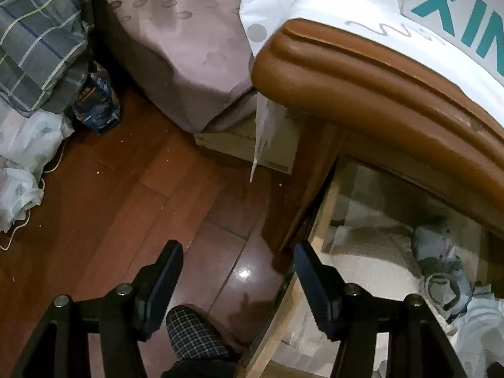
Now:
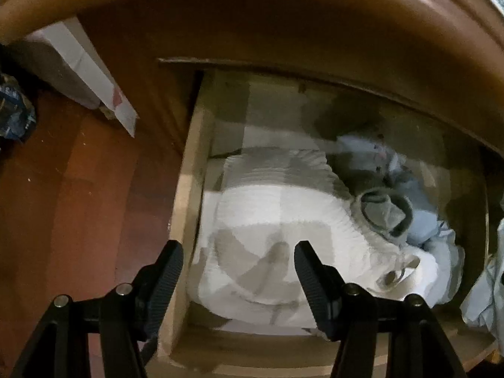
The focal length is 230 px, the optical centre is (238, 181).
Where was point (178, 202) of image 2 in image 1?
hidden
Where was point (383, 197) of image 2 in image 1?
[444, 280]
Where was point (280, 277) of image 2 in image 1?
hidden
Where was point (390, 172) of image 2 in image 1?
[447, 260]
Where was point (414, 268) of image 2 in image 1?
[452, 336]
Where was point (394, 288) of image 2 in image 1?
hidden
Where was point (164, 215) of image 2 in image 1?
[233, 251]
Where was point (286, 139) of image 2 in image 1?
[379, 220]
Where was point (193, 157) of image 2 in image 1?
[327, 225]
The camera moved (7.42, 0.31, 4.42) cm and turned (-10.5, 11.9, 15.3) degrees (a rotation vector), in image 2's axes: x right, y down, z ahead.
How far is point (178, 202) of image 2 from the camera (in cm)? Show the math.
Match in image 1: hidden, so can't triangulate
Depth by eye ≈ 15.6 cm
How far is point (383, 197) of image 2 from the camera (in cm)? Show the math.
Match in image 1: (444, 280)
Lens distortion: too large to triangulate
Depth by eye ≈ 13.8 cm
